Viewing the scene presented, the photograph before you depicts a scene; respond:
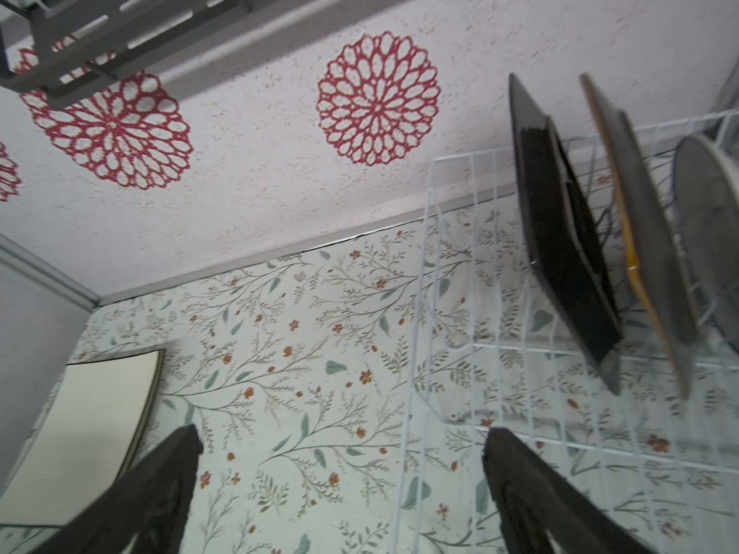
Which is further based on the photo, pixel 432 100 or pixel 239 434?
pixel 432 100

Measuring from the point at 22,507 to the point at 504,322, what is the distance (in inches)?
28.07

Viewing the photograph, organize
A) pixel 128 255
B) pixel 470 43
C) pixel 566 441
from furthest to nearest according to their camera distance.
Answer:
pixel 128 255, pixel 470 43, pixel 566 441

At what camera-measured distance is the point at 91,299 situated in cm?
67.0

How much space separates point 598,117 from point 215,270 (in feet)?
1.990

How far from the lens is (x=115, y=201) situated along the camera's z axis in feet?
1.633

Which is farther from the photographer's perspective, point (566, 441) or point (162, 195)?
point (162, 195)

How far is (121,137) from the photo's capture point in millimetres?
419

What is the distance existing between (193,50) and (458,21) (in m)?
0.318

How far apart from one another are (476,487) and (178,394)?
0.427 metres

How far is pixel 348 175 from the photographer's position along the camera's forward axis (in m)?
0.510

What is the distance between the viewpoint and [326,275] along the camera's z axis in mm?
510

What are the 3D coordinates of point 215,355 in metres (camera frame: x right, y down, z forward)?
(-0.250, 0.118, 0.484)

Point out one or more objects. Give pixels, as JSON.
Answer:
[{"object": "round white plate", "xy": [720, 249]}]

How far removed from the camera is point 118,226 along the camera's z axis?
1.766 feet

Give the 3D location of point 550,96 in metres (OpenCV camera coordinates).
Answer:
(0.247, -0.233, 0.445)

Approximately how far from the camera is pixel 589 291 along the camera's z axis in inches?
8.96

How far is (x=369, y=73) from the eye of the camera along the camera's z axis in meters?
0.397
